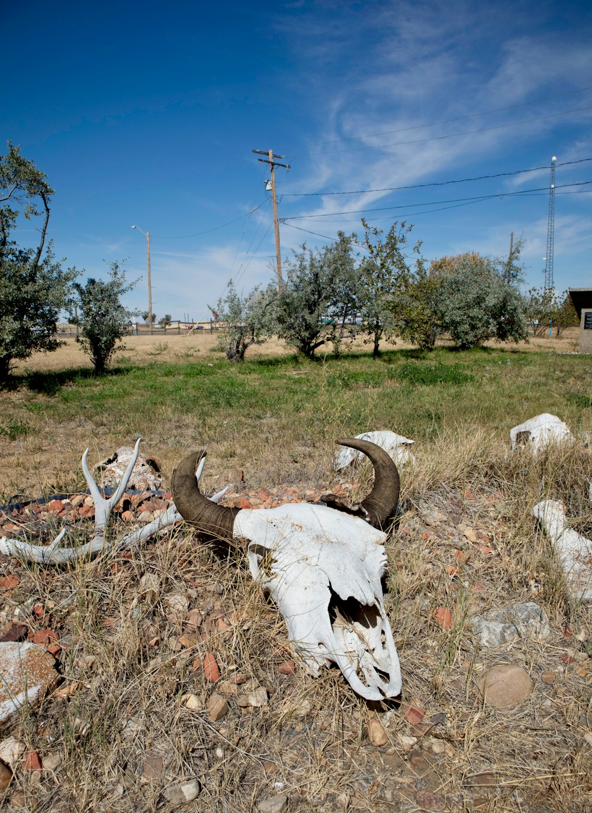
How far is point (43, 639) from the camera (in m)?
2.727
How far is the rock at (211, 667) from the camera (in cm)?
262.5
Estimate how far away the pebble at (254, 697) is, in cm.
251.4
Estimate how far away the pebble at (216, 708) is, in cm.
244.1
